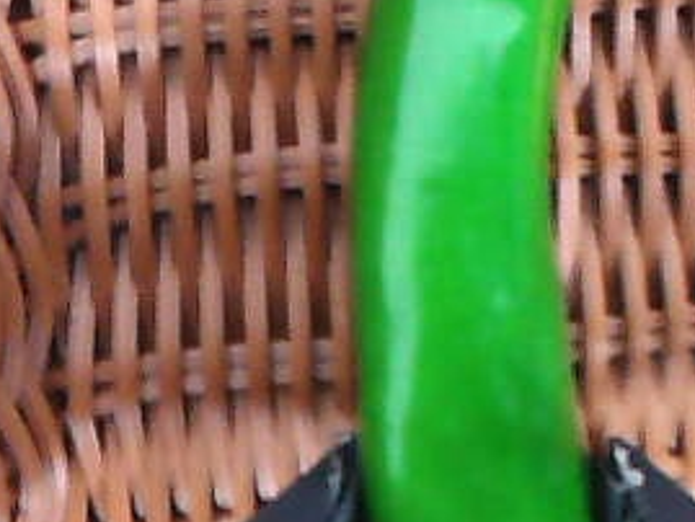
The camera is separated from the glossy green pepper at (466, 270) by 11.5 cm.
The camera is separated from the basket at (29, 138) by 14.8 cm.
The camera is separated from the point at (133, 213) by 15.0 cm.
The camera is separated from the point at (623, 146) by 14.9 cm.
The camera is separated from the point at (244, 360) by 15.2 cm.
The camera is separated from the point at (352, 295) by 12.4 cm.
